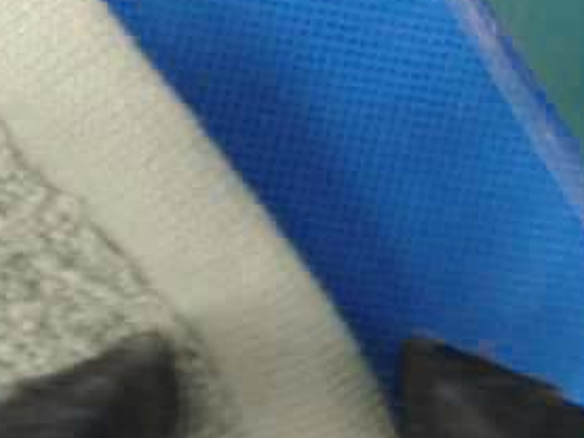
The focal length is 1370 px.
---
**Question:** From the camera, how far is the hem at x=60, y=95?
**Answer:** 13.6 centimetres.

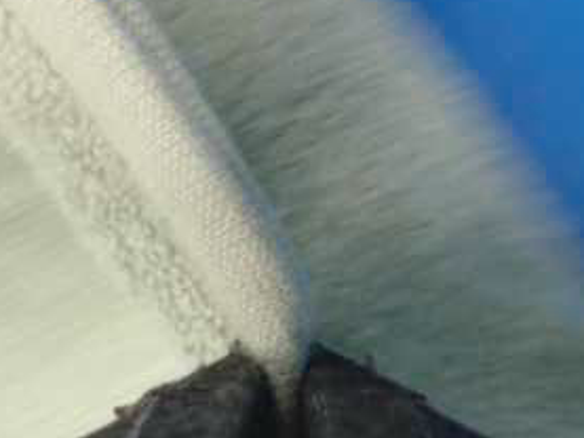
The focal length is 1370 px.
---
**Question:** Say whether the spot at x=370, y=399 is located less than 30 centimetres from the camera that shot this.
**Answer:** Yes.

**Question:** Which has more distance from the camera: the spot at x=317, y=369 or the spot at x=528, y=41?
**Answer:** The spot at x=528, y=41.

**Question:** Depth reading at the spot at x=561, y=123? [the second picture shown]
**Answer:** 20.7 centimetres.

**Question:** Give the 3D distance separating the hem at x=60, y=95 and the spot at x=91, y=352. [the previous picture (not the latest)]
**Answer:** 2.6 centimetres.

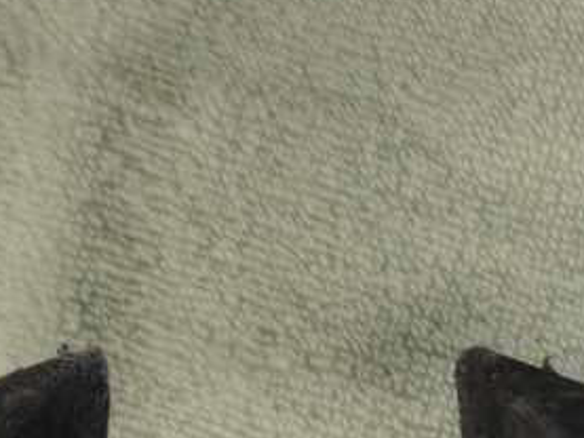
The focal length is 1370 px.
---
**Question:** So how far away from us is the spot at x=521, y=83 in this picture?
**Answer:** 23.1 centimetres.

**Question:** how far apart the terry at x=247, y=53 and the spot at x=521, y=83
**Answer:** 4.7 centimetres.

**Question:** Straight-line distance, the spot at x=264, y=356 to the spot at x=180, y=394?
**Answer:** 1.6 centimetres.

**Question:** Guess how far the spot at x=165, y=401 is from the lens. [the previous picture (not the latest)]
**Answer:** 12.7 centimetres.

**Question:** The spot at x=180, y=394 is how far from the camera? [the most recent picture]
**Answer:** 23.3 centimetres.

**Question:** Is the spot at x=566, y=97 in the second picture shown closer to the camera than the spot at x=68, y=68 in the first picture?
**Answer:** No.

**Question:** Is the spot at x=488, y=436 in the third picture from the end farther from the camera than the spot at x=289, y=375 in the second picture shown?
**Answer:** No.

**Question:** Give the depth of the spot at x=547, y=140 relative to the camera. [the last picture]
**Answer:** 22.9 centimetres.

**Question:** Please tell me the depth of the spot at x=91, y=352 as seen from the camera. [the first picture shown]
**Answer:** 14.1 centimetres.

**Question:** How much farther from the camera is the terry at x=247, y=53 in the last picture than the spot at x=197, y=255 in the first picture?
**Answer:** 10.0 centimetres.

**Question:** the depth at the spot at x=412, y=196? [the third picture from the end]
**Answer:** 14.8 centimetres.

